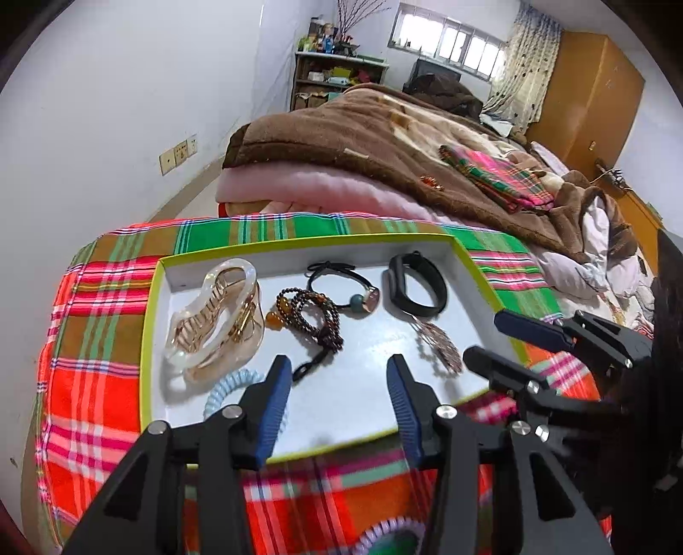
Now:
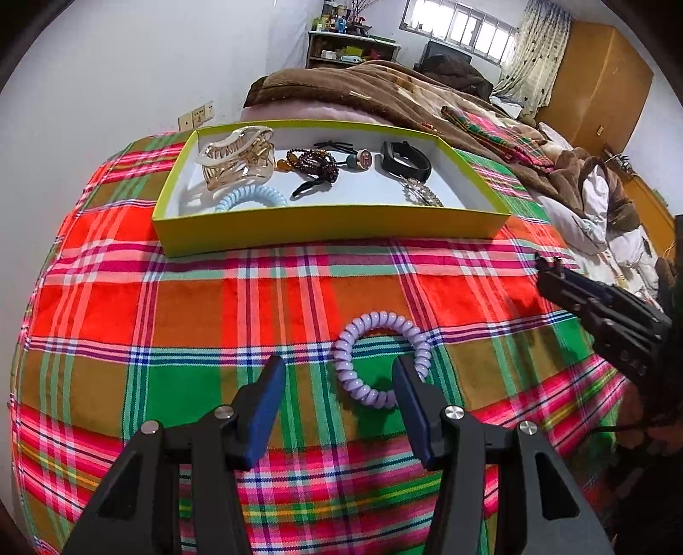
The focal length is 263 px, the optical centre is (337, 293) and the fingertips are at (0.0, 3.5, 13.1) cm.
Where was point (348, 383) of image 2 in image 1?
out of view
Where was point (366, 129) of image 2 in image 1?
[369, 240]
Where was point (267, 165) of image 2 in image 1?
[254, 330]
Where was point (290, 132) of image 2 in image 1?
[278, 255]
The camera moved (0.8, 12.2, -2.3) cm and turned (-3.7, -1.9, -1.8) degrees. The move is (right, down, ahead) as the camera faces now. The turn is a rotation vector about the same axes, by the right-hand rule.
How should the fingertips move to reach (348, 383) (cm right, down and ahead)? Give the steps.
In image 1: out of view, so can't triangulate
Depth by eye ≈ 11.8 cm
Right of the camera ≈ 0.5 cm
Down from the camera ≈ 4.2 cm
Offset = (right, down, depth) - fingertips = (0.5, 4.2, 11.8) - (0.0, 3.5, 13.1) = (0.5, 0.7, -1.3) cm
Would closing now pinch that exact spot? yes
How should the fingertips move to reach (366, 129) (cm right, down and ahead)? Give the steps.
In image 1: (369, 240)
Lens distortion: too large to triangulate
Depth by eye ≈ 24.8 cm
Right of the camera ≈ 3.2 cm
Down from the camera ≈ -18.2 cm
Offset = (right, down, depth) - fingertips = (3.2, -18.2, 24.8) - (0.0, 3.5, 13.1) = (3.2, -21.7, 11.7) cm
Would closing now pinch that exact spot? no
